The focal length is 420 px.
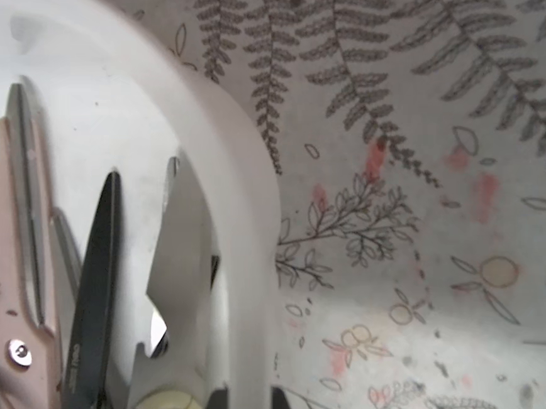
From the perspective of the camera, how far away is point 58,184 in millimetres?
140

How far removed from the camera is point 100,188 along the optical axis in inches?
5.39

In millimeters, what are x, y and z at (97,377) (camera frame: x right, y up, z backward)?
(-55, -50, -133)

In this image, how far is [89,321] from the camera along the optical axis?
13.5 centimetres

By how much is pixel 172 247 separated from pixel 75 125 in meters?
0.05

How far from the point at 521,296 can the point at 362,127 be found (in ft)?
0.19

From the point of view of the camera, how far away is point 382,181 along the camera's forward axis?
12.0cm

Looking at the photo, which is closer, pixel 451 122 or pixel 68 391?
pixel 451 122

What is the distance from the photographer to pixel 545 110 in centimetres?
10.7

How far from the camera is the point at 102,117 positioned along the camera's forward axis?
0.433 ft

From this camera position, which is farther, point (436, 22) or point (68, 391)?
point (68, 391)

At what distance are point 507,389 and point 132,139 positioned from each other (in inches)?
5.01

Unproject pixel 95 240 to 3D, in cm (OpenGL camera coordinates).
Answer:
(-5.8, -1.0, -13.4)

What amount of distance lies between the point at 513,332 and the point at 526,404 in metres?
0.02

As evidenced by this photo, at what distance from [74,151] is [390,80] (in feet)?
0.33

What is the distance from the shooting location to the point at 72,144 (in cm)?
13.6

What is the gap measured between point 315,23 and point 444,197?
5.7 cm

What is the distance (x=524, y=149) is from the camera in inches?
4.33

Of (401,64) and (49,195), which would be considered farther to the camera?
(49,195)

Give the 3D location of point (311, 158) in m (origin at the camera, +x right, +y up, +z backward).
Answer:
(0.011, 0.013, -0.124)

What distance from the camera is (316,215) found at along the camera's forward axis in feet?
0.42
